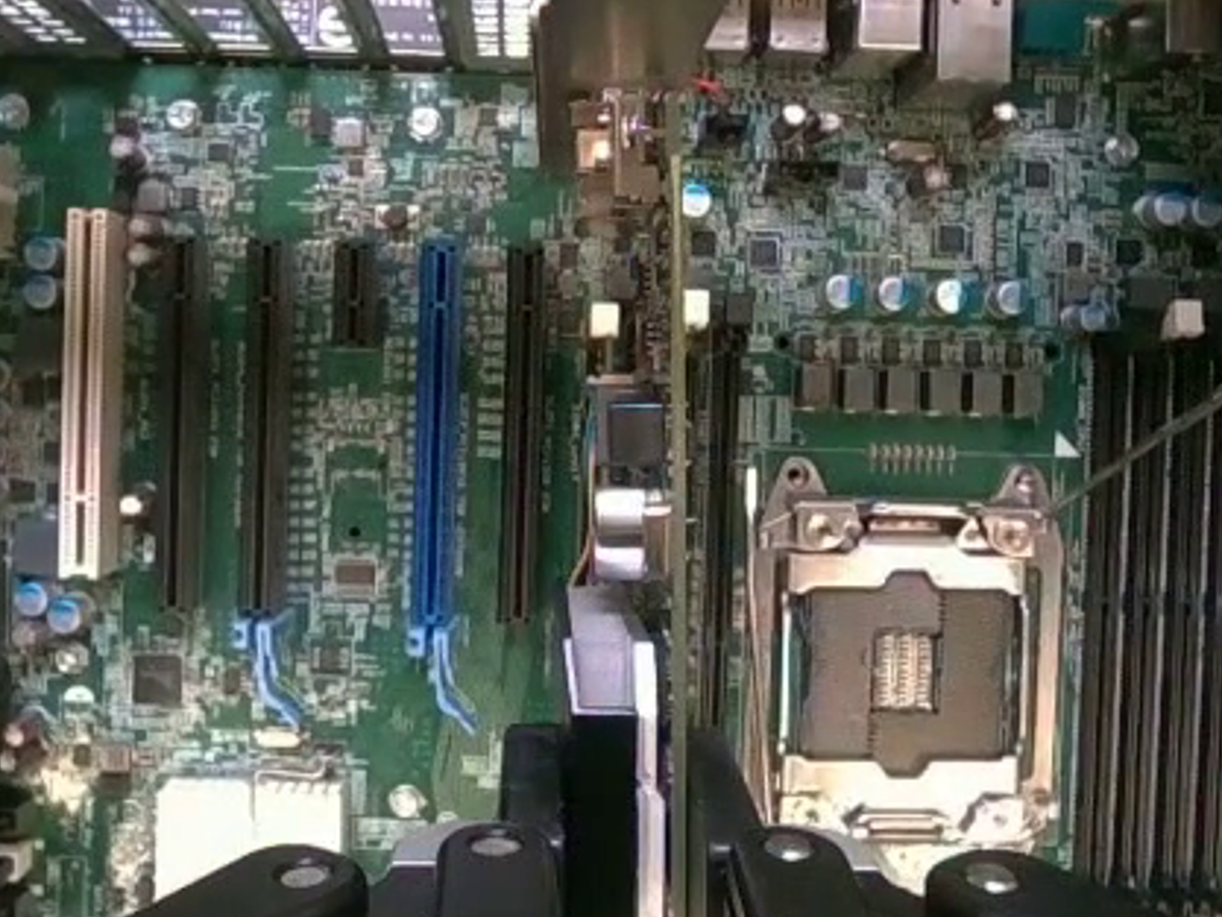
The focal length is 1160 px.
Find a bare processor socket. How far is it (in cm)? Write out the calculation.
Position in the image: (901, 672)
Edges: (775, 671), (1056, 679)
Size in pixels = sqrt((1056 - 775)^2 + (679 - 671)^2) = 281 px
Actual size ≈ 7.0 cm
Depth = focal length * actual size / size in pixels = 1160 * 7.0 / 281 = 28.9 cm
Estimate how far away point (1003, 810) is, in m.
0.281
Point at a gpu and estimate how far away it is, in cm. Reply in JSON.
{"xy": [605, 672], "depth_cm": 14.8}
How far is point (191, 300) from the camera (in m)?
0.271
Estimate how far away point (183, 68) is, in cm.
27.7
